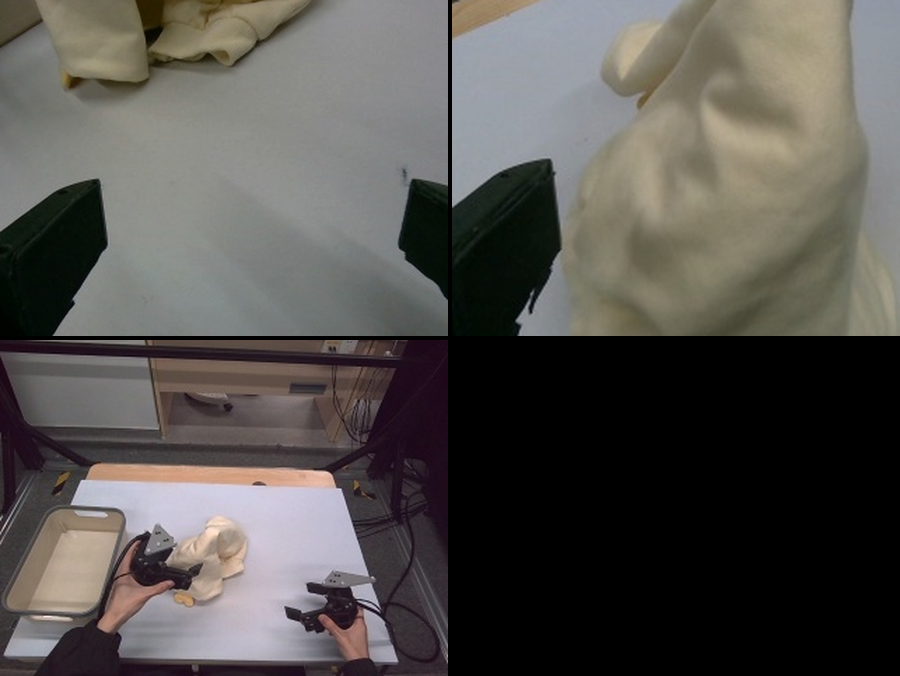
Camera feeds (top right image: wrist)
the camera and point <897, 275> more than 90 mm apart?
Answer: yes
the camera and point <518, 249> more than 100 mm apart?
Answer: no
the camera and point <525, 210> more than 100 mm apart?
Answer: no
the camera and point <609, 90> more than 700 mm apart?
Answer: no
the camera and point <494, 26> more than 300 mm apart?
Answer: yes
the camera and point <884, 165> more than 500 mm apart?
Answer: no
